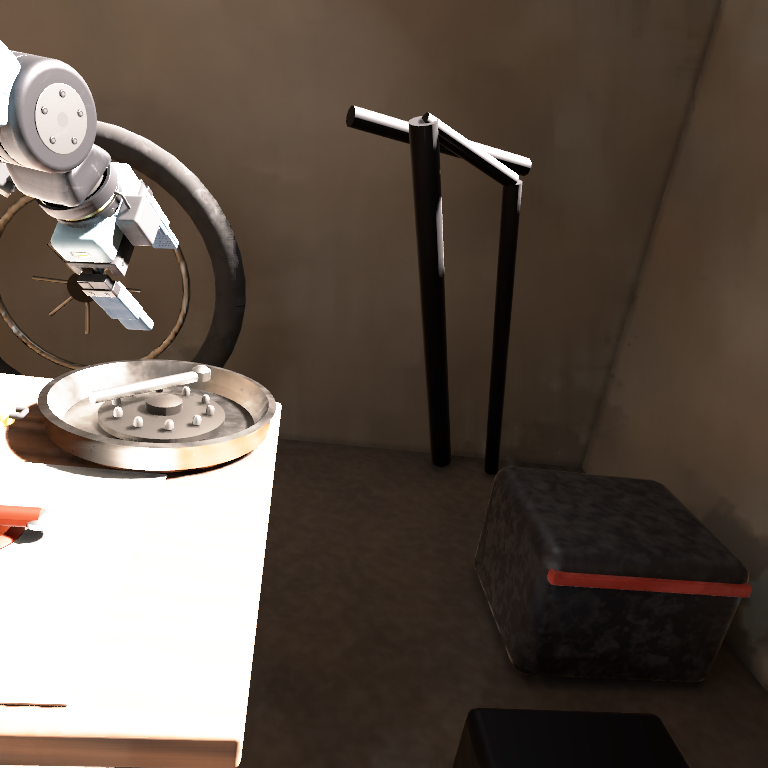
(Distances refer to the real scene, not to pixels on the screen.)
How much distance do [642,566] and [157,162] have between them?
2095mm

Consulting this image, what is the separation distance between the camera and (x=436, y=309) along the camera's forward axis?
2471 mm

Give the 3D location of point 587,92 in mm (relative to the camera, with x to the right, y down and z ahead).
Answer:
(865, -1239, 2679)

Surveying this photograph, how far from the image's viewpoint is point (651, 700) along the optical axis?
1.87m

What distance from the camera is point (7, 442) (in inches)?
43.88

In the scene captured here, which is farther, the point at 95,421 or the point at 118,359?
the point at 118,359

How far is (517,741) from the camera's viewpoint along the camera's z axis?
4.574 ft

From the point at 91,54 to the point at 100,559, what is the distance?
7.581 ft

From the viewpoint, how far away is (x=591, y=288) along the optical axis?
117.87 inches

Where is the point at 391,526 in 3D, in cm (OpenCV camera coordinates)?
(3.0, 57.1, 252.4)

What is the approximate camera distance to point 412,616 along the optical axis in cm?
204.7

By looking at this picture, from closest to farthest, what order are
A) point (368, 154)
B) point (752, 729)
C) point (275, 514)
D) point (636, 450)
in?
point (752, 729) → point (275, 514) → point (368, 154) → point (636, 450)

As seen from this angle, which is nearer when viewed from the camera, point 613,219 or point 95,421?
point 95,421

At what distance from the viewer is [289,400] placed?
303.4cm

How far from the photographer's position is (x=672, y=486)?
8.427 feet

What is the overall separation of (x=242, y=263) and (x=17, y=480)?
1632 millimetres

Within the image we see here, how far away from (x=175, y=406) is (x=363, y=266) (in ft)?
5.69

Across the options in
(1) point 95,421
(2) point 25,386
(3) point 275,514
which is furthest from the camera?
(3) point 275,514

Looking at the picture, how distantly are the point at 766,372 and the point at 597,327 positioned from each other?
996 millimetres

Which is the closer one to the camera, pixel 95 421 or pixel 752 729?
pixel 95 421

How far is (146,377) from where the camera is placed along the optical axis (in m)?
1.41

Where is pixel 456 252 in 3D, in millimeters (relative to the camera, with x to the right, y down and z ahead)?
(329, -598, 2864)

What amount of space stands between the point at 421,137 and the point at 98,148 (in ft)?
5.50
